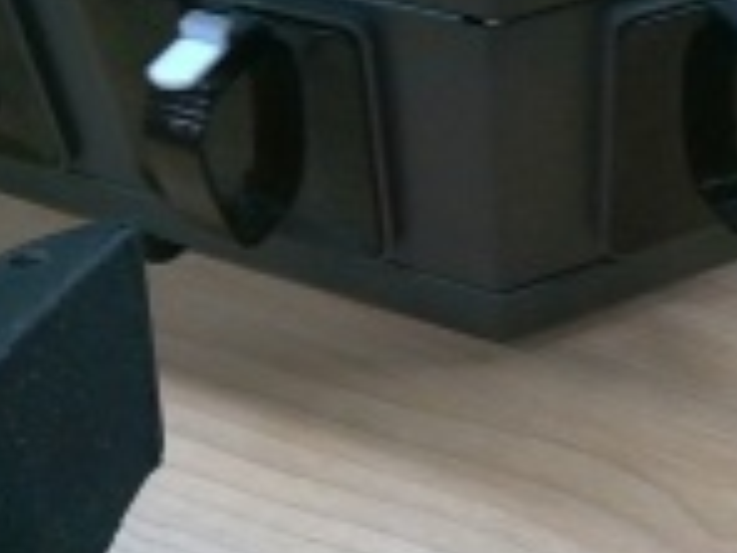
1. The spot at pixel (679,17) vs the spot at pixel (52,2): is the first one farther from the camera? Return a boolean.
false
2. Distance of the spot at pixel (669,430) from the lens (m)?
0.279 m
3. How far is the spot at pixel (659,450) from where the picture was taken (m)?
0.275 m
